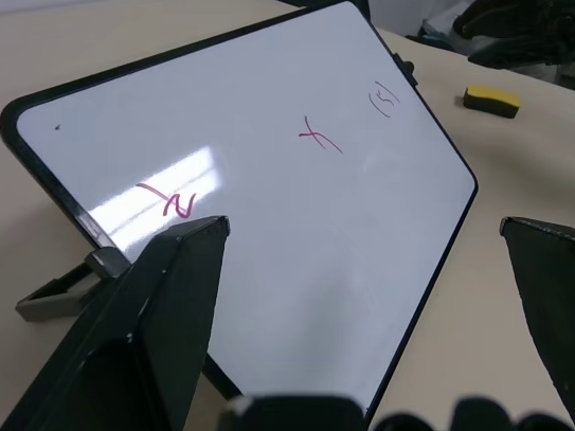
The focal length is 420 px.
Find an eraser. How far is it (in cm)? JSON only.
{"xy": [490, 101], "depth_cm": 53.7}
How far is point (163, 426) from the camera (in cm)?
6.6
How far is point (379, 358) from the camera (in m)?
0.24
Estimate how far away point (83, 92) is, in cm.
18.0
